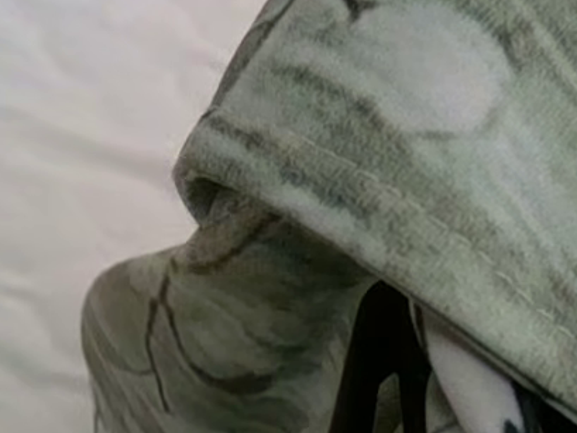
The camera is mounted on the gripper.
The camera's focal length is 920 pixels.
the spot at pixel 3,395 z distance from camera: 45.3 centimetres
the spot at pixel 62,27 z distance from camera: 66.6 centimetres
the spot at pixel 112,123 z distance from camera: 61.4 centimetres
